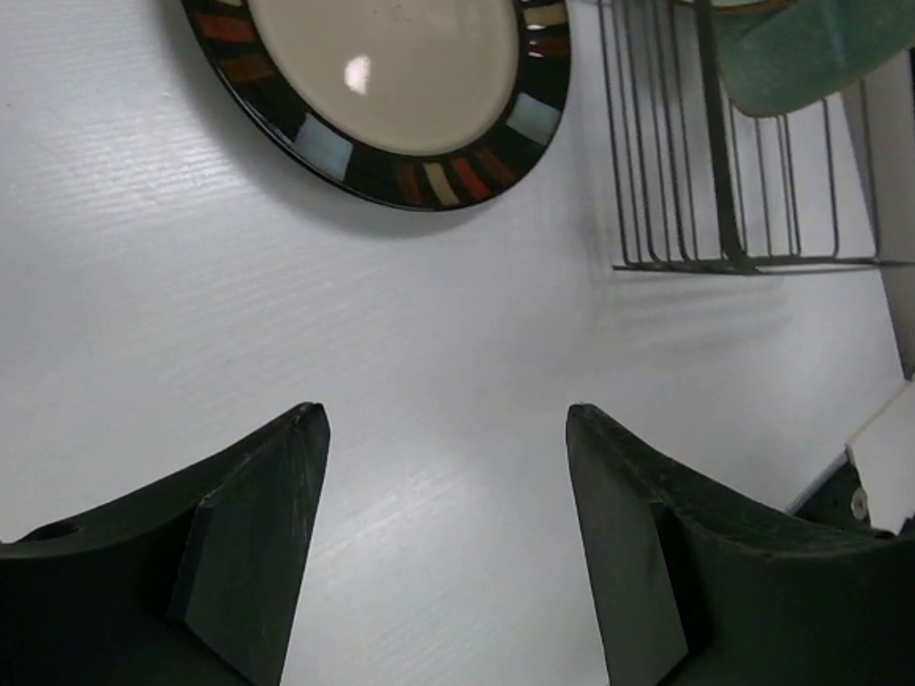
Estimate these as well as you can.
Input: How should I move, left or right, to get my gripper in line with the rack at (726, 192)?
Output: right
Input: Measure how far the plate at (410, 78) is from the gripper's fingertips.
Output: 23.9 centimeters
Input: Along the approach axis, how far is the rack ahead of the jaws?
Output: 17.1 centimeters
